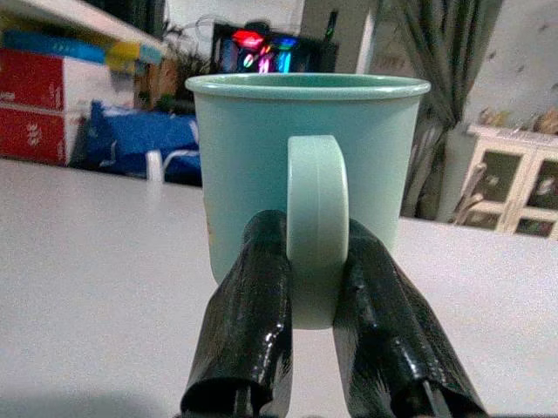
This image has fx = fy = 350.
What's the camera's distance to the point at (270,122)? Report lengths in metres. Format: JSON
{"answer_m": 0.096}
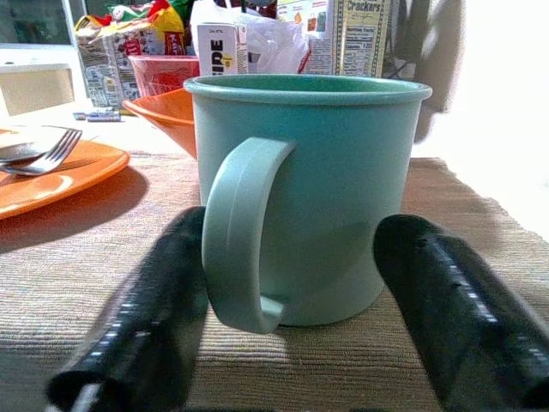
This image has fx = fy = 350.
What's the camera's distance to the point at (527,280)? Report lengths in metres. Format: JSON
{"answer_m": 0.142}
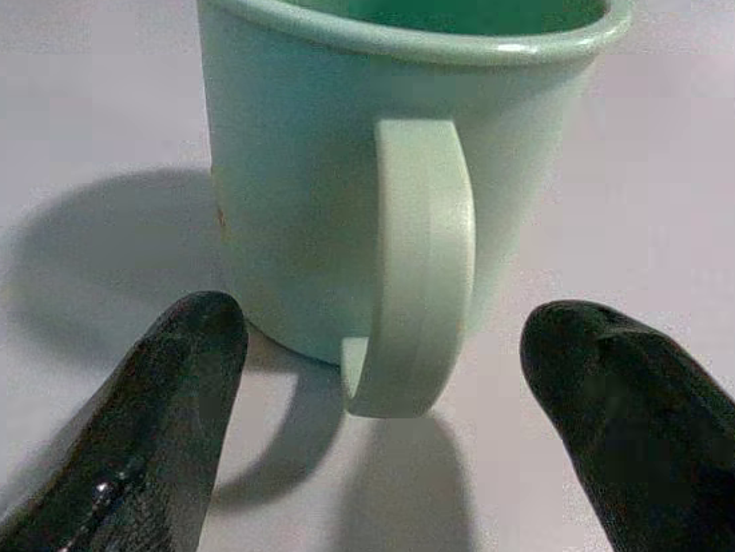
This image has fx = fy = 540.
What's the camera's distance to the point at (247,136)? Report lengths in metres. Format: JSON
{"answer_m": 0.098}
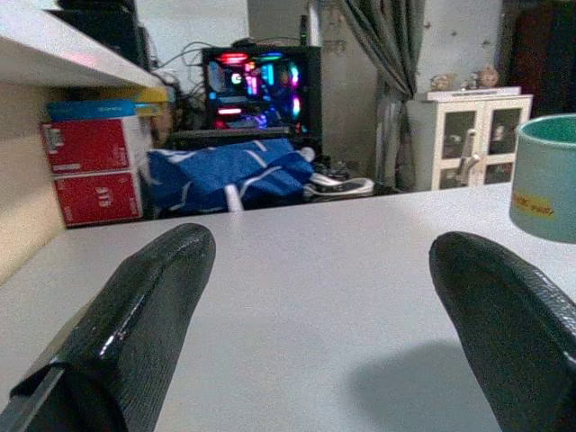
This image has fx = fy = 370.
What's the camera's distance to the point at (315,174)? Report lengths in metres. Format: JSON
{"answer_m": 0.914}
